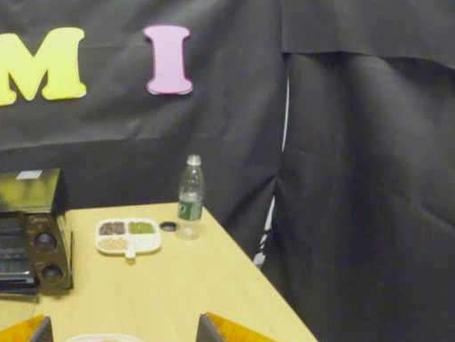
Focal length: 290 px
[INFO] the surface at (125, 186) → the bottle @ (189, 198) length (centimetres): 39.8
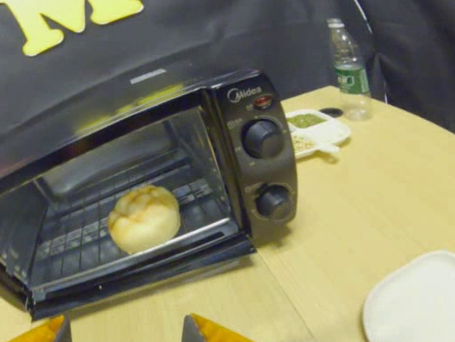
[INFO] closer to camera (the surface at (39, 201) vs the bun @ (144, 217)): bun @ (144, 217)
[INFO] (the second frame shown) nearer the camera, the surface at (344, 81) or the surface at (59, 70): surface at (344, 81)
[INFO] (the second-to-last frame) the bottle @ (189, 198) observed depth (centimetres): 66.2
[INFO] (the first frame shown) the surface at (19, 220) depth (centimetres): 35.0
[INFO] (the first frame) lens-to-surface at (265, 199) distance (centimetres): 122.3
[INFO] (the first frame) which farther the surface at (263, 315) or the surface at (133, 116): surface at (133, 116)
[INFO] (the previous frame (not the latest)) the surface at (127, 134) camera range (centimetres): 93.9
